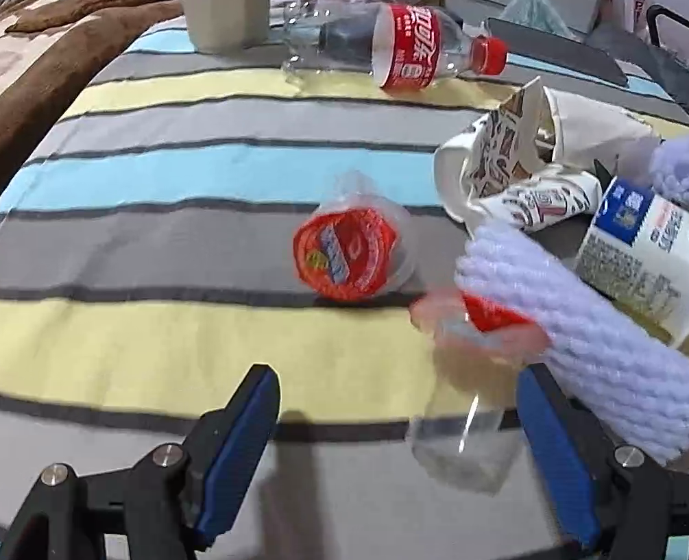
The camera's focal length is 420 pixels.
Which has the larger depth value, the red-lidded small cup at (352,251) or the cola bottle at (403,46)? The cola bottle.
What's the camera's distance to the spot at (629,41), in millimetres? About 620 mm.
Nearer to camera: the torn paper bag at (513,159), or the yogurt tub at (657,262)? The yogurt tub.
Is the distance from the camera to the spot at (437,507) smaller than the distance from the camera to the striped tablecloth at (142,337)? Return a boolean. True
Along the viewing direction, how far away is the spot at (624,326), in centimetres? About 11.3 cm.
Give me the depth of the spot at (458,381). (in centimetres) About 13.7 cm.
